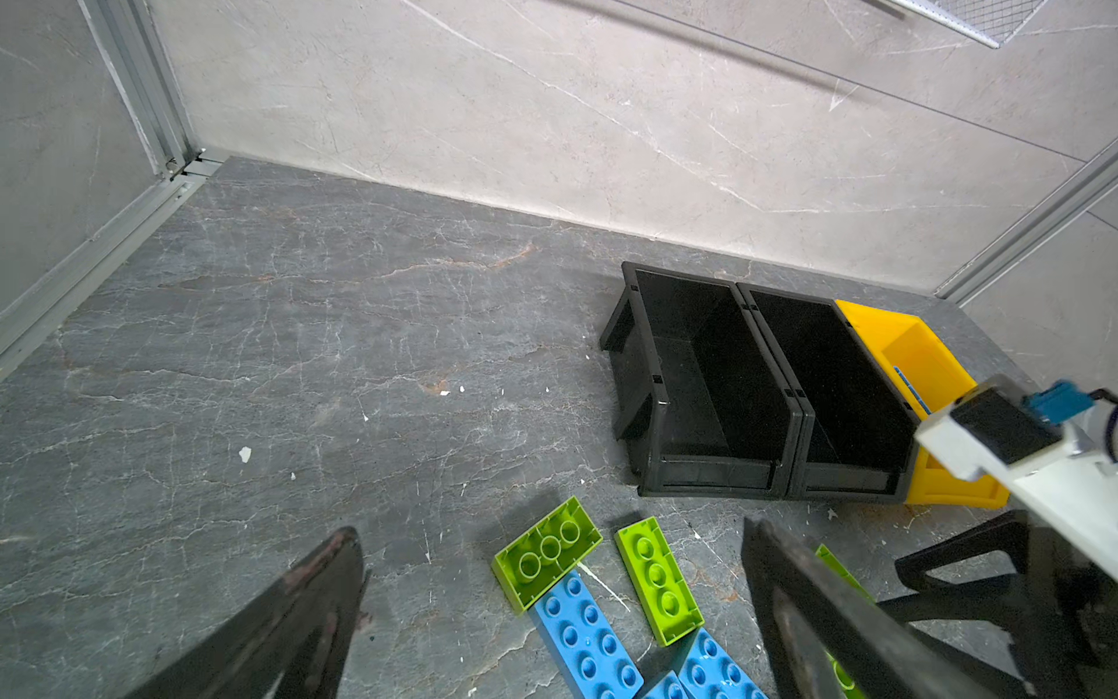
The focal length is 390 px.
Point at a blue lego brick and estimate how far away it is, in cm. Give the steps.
Location: (587, 651)
Opposite edges: (556, 663), (611, 629)
Apparent size = √((611 - 556)² + (663 - 629)²) = 65 px
Real size ≈ 3.5 cm
Depth = focal length · real size / apparent size = 390 · 3.5 / 65 = 21.0 cm
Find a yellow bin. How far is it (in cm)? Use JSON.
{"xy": [933, 380], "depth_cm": 41.1}
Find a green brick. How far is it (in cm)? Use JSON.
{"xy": [669, 605], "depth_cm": 25.2}
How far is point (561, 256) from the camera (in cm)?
47.4
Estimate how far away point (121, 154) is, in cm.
40.4
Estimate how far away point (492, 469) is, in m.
0.29
